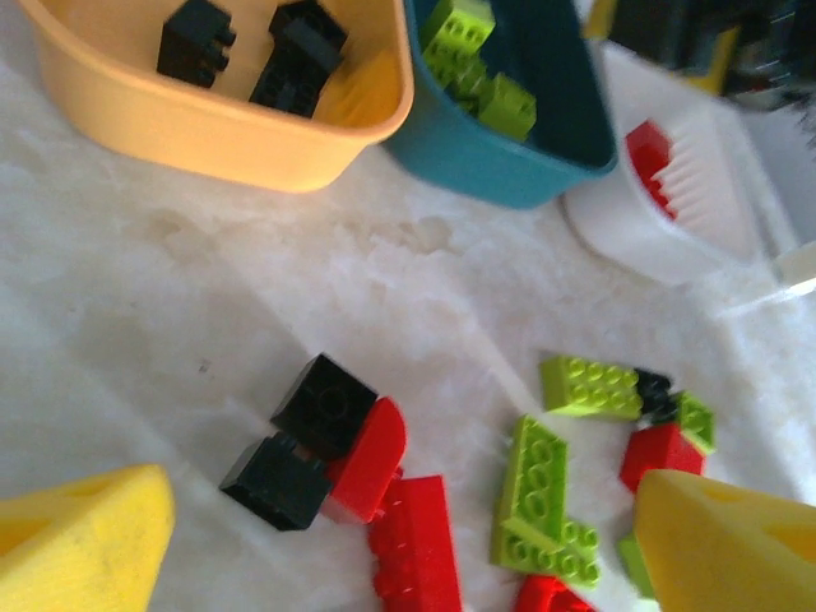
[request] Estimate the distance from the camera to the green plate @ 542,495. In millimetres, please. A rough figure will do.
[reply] 254
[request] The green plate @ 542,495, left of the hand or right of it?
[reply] right
